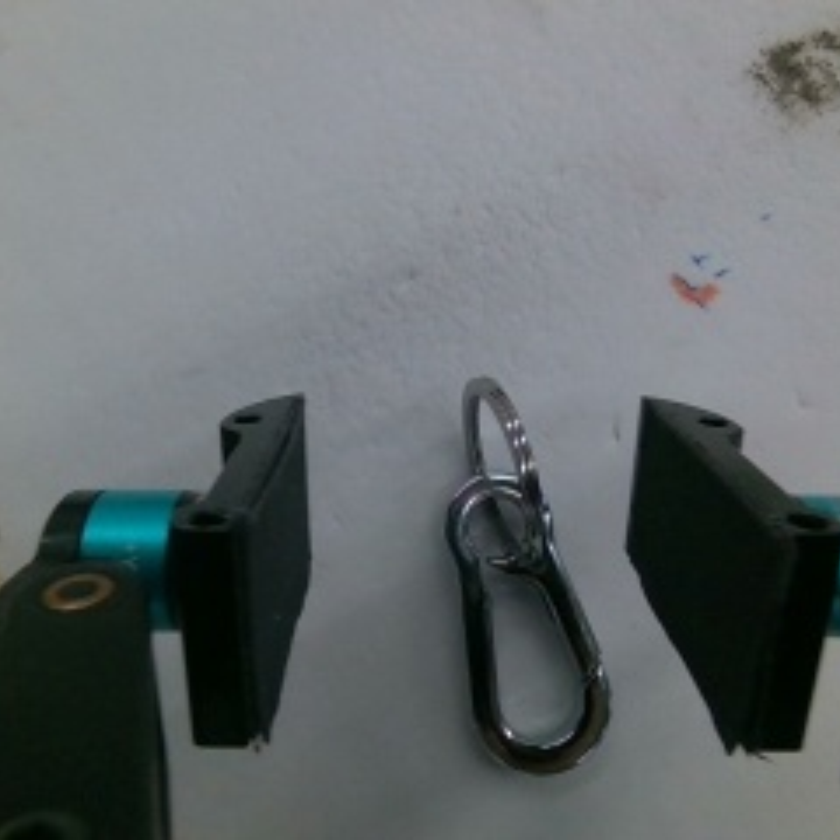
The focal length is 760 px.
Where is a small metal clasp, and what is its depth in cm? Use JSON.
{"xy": [530, 558], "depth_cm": 13.1}
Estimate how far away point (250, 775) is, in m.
0.128
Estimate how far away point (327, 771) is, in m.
0.128
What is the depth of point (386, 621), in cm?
13.3
